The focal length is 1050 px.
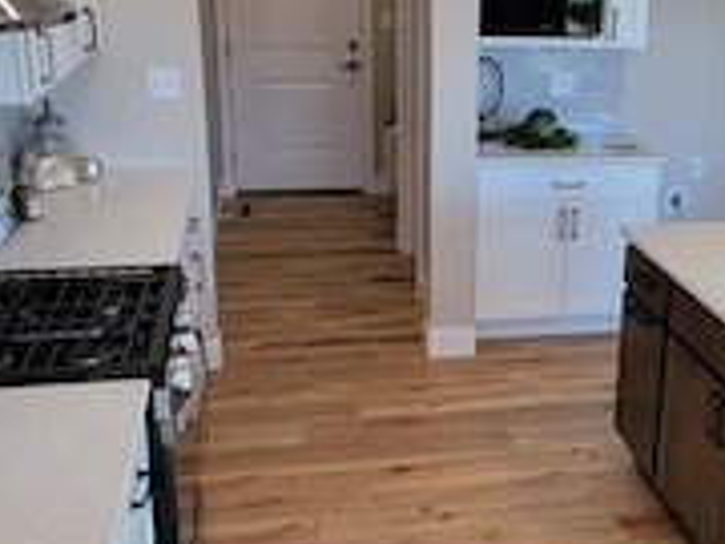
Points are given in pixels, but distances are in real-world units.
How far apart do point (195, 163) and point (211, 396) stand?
95 centimetres

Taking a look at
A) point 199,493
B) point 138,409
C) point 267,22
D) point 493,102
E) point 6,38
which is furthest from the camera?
point 267,22

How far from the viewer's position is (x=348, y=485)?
370cm

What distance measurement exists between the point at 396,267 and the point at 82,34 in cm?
259

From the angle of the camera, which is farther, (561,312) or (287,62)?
(287,62)

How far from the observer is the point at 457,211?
4641 millimetres

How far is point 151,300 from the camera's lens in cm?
281

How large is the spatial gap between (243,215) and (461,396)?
3218 millimetres

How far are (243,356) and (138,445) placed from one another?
2.66 m

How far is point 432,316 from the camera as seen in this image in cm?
482

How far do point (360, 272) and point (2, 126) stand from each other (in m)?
2.49

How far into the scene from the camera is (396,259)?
6.20 metres

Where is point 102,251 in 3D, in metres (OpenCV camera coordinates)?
(-0.73, -0.06, 3.26)

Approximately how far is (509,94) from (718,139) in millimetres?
1224

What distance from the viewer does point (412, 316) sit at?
5334 mm

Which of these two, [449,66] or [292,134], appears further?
[292,134]

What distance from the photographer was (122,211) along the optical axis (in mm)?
3736

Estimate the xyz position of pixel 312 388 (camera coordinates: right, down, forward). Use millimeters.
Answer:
(-179, 491, 4512)

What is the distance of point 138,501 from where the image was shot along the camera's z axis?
2.23 meters

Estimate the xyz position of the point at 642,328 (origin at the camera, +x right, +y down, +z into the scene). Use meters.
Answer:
(0.94, 0.19, 3.38)

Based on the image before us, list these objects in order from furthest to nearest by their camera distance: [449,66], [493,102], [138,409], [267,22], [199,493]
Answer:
1. [267,22]
2. [493,102]
3. [449,66]
4. [199,493]
5. [138,409]

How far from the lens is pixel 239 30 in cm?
746
